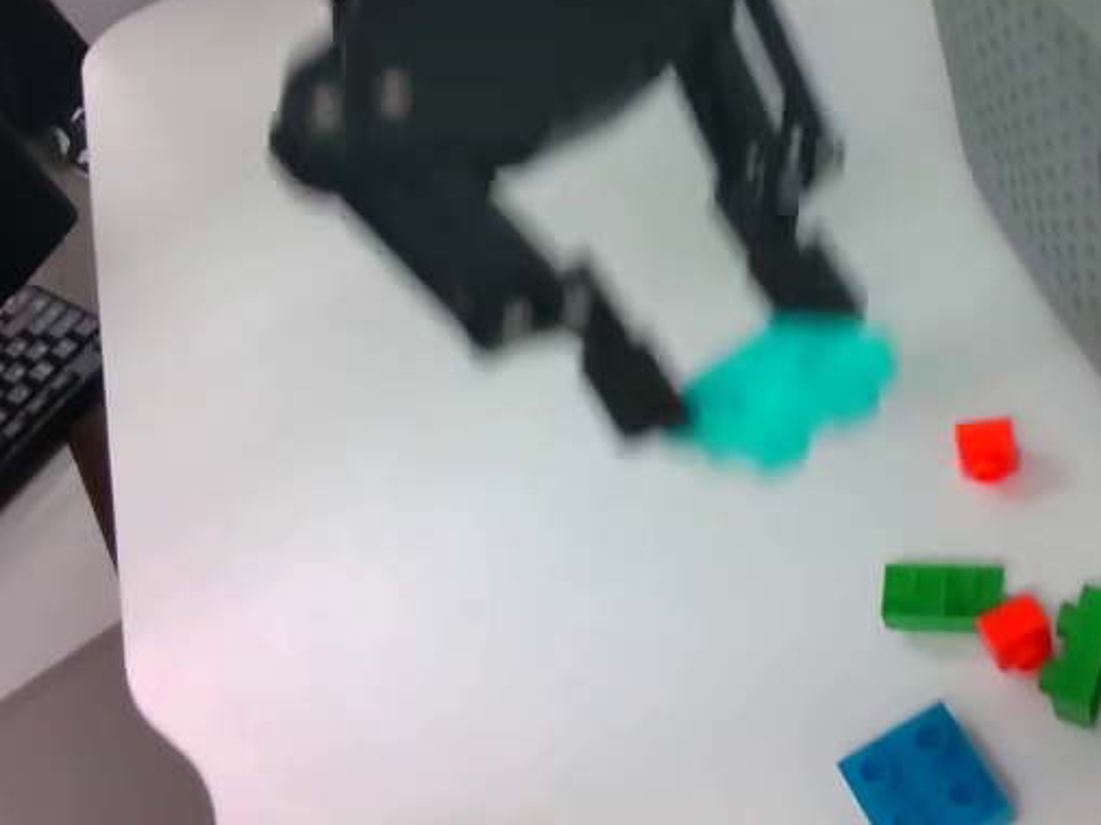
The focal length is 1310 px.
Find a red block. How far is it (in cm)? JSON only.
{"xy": [1015, 632], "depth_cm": 32.8}
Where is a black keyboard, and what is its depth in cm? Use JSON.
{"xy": [48, 338], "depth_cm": 81.1}
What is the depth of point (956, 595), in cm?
34.3
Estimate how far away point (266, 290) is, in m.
0.509
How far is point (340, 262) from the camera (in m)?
0.506
